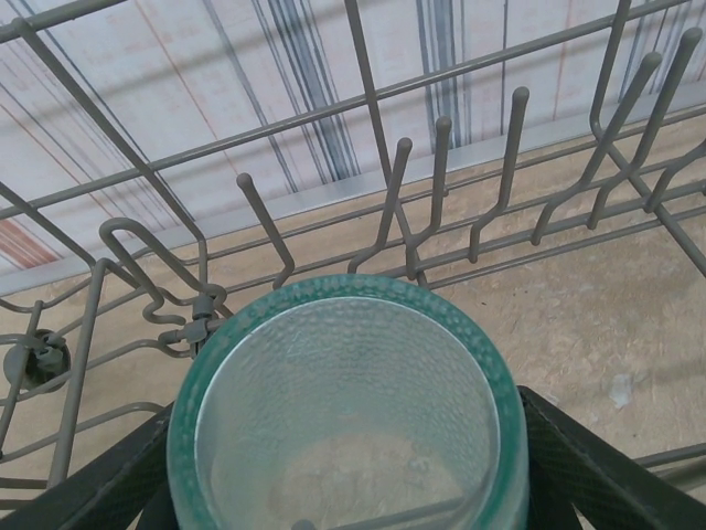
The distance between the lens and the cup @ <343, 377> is 76 millimeters.
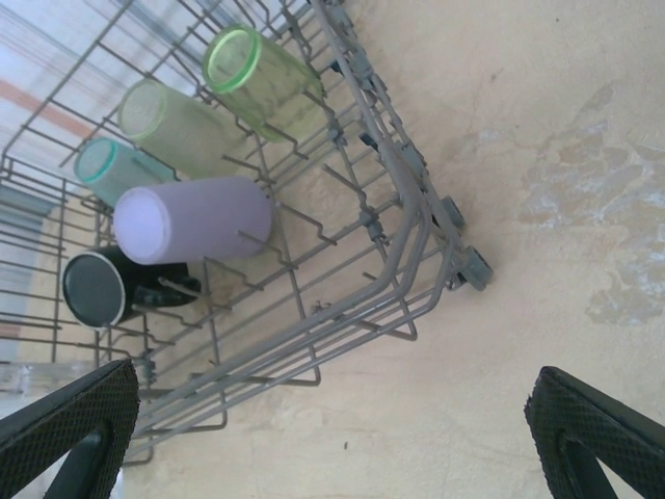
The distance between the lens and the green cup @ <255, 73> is 345 millimeters.
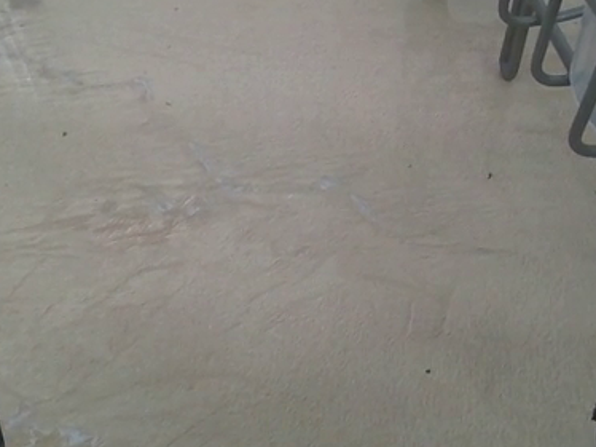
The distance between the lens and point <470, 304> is 183 millimeters.
